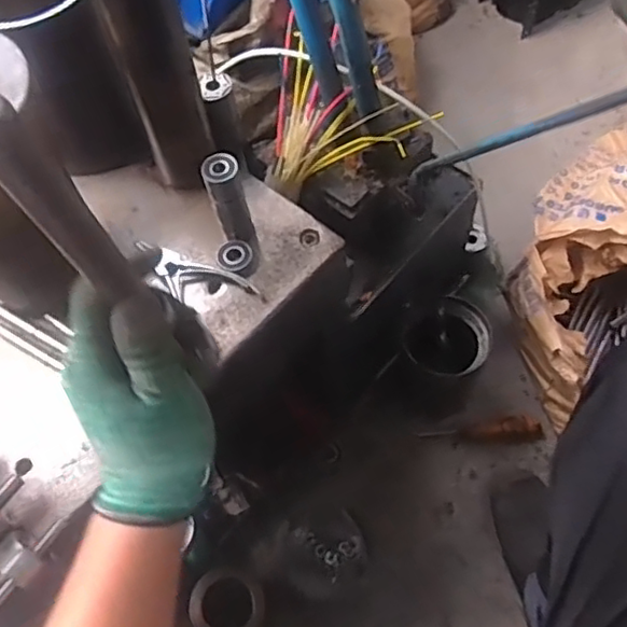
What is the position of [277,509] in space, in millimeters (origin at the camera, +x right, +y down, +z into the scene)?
(-51, 275, 931)

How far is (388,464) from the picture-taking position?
962mm

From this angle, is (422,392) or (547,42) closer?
(422,392)

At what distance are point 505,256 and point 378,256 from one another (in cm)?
41.2

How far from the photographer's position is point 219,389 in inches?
37.03

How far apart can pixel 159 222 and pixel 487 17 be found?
106.8 centimetres

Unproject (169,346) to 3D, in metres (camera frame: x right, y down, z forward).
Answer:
(-0.077, 0.018, 0.353)

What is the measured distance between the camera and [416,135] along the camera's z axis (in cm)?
80.9

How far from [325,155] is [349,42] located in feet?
0.470

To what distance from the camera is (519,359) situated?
3.378ft

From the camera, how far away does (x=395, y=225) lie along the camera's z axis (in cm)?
79.9

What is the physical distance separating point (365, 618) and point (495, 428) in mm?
319

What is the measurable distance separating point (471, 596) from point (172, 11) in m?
0.785

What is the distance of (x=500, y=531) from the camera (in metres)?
0.894

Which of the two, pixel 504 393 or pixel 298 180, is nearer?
pixel 298 180

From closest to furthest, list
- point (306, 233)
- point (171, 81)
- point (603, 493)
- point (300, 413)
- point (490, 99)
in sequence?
point (603, 493) → point (171, 81) → point (306, 233) → point (300, 413) → point (490, 99)

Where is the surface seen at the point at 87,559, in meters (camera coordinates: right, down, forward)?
(-0.124, 0.135, 0.362)

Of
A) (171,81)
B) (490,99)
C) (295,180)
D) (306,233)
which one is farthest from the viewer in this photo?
(490,99)

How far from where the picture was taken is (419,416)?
99.2 cm

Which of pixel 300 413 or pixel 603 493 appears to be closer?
pixel 603 493

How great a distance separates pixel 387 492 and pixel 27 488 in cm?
54.0

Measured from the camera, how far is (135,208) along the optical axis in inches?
26.42

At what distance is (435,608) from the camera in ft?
2.890
